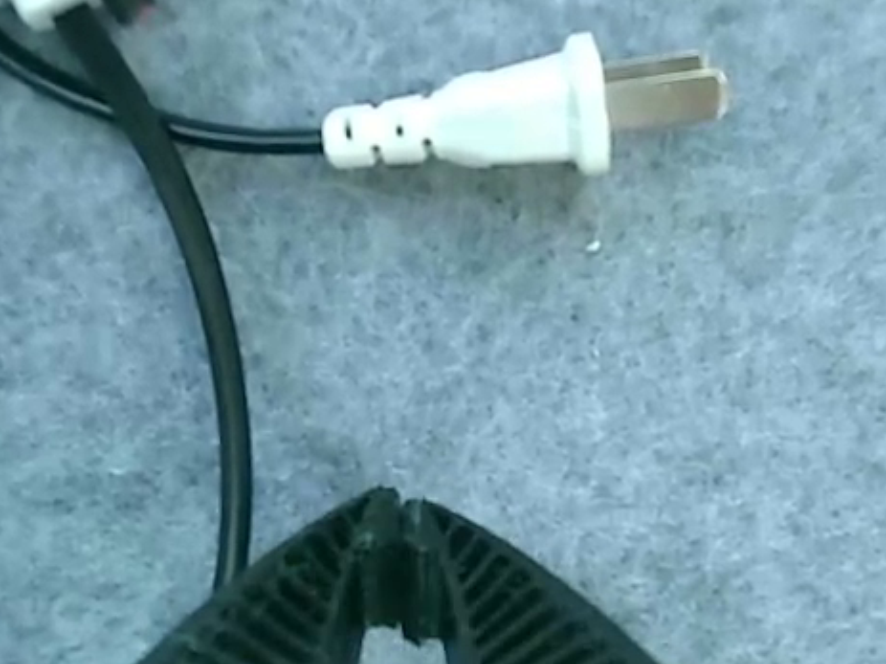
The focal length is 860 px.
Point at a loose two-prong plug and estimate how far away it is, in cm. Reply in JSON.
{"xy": [521, 108], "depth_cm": 11.6}
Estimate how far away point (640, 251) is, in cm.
13.8
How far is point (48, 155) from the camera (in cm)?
13.4
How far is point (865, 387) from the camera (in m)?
0.142
